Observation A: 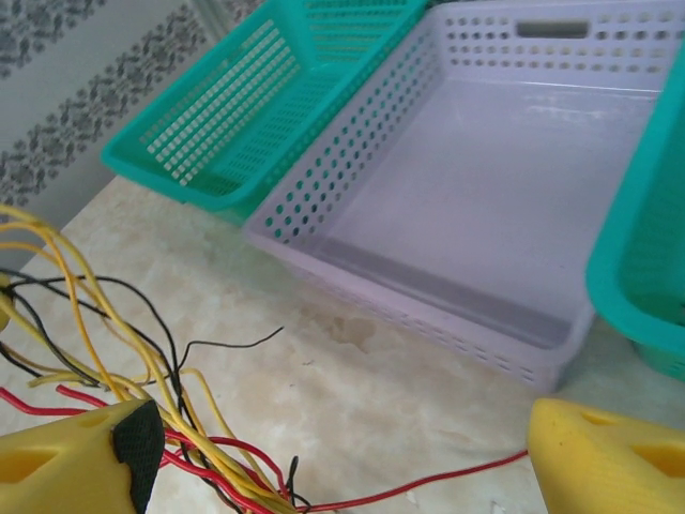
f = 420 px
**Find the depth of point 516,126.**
Looks like 41.5 cm.

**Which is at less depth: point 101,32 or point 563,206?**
I'd say point 563,206.

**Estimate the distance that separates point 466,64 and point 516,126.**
That's roughly 11.1 cm.

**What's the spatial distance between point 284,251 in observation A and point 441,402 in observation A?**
15.5 cm or so.

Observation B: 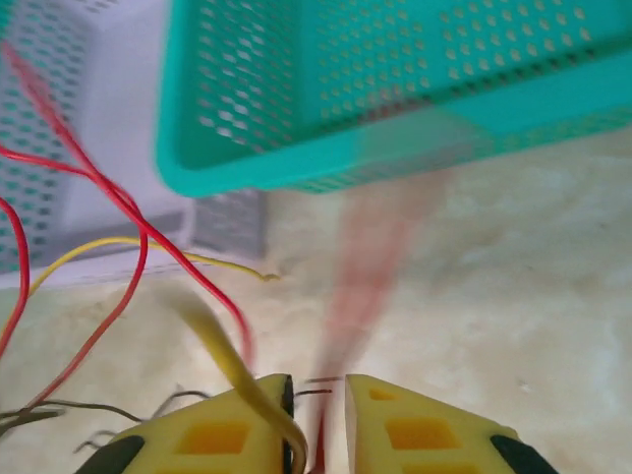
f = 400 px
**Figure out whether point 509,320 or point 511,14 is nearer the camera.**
Point 509,320 is closest.

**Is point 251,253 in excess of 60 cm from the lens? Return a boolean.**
False

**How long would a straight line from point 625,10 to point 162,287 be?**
The distance is about 34.6 cm.

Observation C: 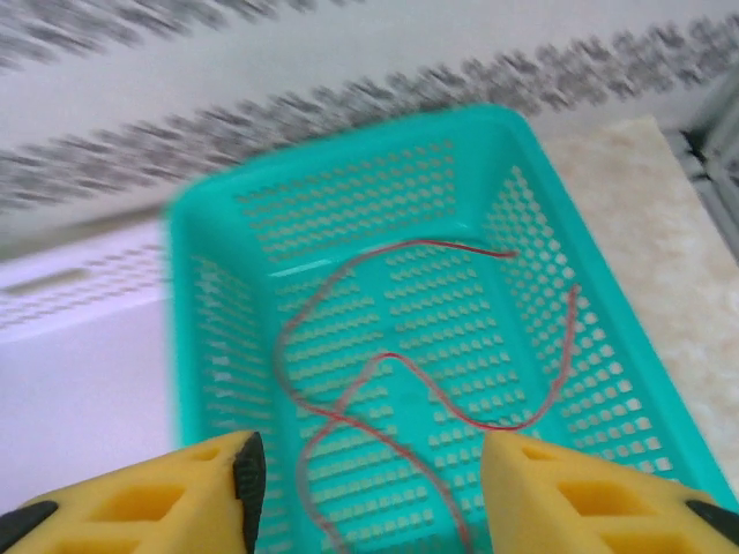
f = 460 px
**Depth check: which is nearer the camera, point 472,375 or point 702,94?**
Point 472,375 is in front.

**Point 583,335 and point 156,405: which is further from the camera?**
Point 156,405 is the farther one.

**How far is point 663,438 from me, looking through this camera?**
Maybe 23.1 cm.

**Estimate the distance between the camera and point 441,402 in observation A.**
Maybe 29.1 cm.

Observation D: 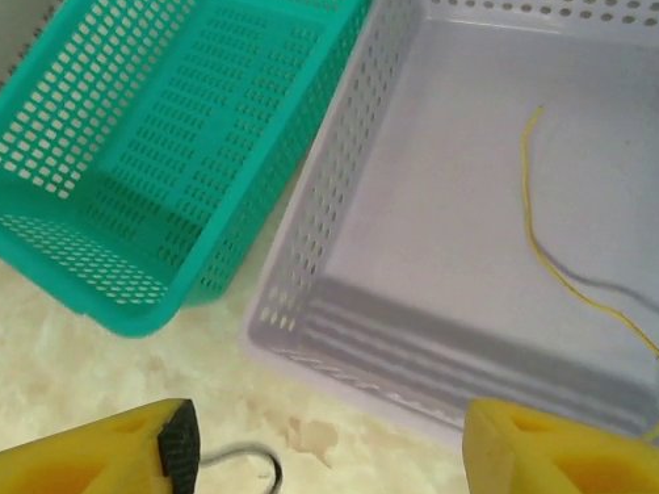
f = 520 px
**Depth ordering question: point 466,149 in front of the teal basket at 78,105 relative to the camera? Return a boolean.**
True

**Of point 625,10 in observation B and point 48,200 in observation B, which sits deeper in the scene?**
Point 48,200 in observation B, I'd say.

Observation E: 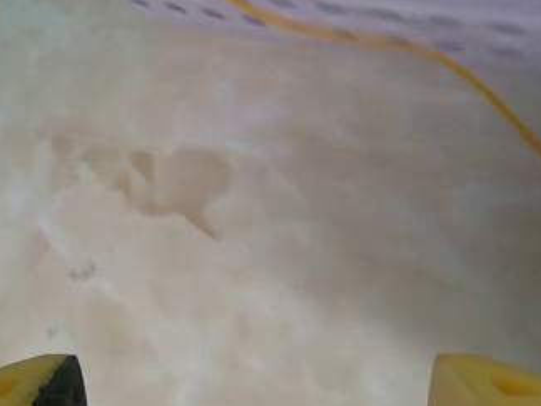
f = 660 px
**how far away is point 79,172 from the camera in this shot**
Somewhere near 23.4 cm.

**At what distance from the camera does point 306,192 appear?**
It's about 20.3 cm away.

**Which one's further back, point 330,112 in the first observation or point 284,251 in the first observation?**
Point 330,112 in the first observation is further away.

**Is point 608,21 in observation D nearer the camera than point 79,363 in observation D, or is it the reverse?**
Closer: point 608,21 in observation D

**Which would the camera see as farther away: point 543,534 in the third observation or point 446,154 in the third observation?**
Point 446,154 in the third observation is farther.

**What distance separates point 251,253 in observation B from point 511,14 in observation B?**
Approximately 22.1 cm.

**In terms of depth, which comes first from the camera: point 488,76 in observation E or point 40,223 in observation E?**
The nearer one is point 488,76 in observation E.

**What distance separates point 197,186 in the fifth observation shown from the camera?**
Looks like 21.6 cm.

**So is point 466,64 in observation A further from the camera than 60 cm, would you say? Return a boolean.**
False

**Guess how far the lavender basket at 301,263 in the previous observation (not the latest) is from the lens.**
36.8 cm, roughly.

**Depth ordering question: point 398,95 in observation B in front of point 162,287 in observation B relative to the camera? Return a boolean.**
True

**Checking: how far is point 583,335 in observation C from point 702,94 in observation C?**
It comes to 30.5 cm.

